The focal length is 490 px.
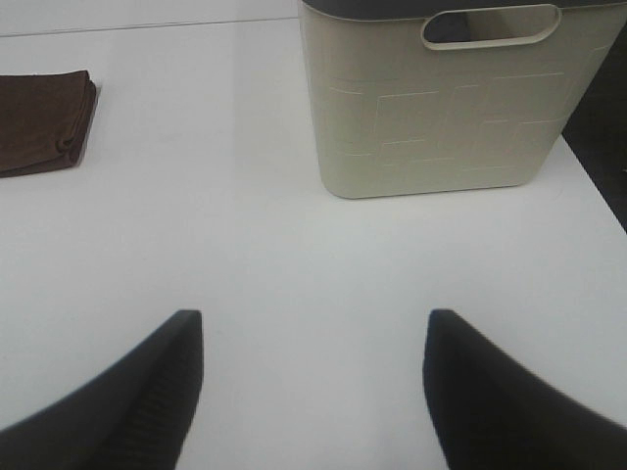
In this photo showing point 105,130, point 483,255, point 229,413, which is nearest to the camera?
point 229,413

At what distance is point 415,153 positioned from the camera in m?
0.423

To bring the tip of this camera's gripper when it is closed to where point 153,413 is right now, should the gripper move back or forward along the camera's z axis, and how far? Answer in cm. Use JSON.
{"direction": "back", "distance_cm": 3.5}

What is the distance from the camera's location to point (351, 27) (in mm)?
318

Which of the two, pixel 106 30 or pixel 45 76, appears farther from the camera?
pixel 106 30

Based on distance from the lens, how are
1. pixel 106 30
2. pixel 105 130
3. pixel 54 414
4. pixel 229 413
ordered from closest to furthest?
pixel 54 414 < pixel 229 413 < pixel 105 130 < pixel 106 30

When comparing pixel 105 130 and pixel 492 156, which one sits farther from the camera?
pixel 105 130

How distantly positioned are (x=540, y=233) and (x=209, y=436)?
0.325 m

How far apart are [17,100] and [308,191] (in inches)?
13.61

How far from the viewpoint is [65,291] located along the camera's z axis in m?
0.414

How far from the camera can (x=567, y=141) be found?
512 mm

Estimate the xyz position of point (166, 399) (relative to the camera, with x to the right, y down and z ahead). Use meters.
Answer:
(-0.027, 0.034, 0.092)

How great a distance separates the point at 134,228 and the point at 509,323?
33.5 centimetres

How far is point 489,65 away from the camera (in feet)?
1.153

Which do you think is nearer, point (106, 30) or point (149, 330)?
point (149, 330)

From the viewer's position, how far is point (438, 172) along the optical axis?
44.8 cm

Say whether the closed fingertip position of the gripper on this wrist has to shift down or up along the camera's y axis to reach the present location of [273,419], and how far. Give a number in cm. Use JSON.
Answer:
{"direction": "down", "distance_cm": 11.1}

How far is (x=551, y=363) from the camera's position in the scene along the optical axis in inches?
14.54

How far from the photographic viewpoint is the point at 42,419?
7.2 cm

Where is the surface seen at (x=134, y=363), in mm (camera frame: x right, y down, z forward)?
(-32, 26, 89)

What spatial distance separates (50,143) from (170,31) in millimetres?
263

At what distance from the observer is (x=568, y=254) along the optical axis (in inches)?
16.91

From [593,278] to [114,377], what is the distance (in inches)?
16.74

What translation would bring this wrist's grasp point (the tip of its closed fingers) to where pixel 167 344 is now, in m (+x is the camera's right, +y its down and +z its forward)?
(-0.029, -0.007, -0.025)

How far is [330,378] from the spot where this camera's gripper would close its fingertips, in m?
0.260

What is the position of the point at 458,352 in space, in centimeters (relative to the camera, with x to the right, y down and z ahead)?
(2.9, 2.7, 9.9)

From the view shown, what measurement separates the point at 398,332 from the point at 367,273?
0.058 m
